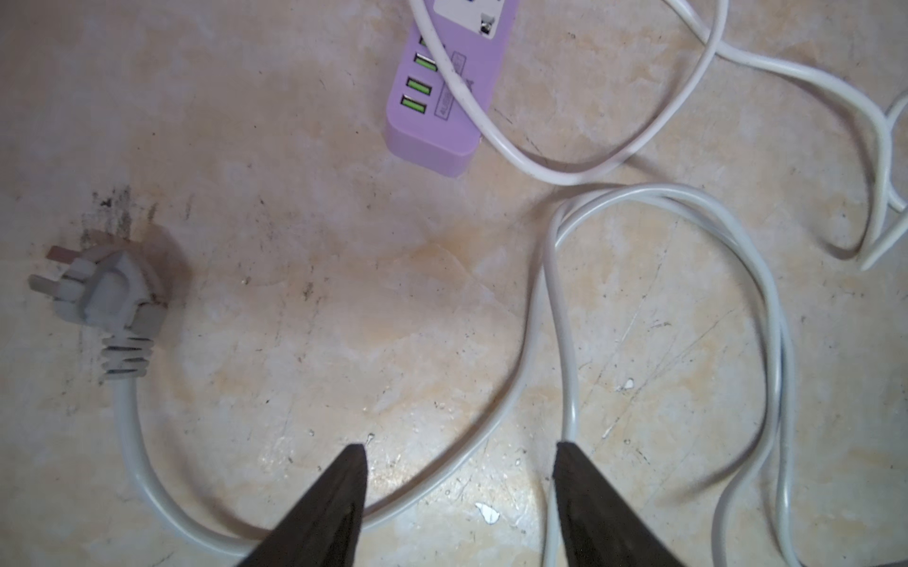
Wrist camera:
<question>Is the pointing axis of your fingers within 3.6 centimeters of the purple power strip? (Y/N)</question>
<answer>N.</answer>
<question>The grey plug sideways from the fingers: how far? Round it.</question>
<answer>15 centimeters left.</answer>
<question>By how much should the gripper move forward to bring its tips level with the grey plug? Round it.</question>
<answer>6 centimeters.</answer>
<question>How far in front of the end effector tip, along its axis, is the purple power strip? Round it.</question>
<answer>11 centimeters.</answer>
